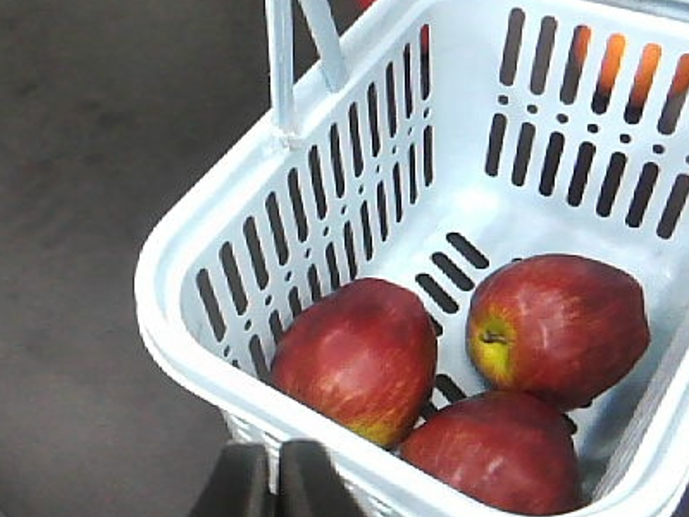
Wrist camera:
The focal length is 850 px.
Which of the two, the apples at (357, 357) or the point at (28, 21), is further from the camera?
The point at (28, 21)

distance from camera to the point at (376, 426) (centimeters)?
~37 centimeters

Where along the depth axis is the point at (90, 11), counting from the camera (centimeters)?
~69 centimeters

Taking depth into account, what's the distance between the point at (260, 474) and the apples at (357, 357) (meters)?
~0.27 meters

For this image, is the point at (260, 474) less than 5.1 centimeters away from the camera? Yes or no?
No

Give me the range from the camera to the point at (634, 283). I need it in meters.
~0.41 meters

